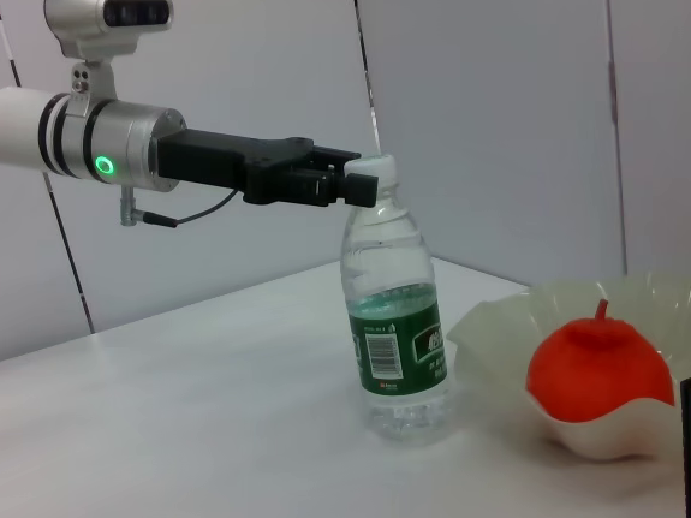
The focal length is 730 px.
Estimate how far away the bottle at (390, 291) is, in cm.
48.9
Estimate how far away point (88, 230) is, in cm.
83.5
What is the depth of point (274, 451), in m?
0.520
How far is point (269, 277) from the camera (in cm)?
93.6
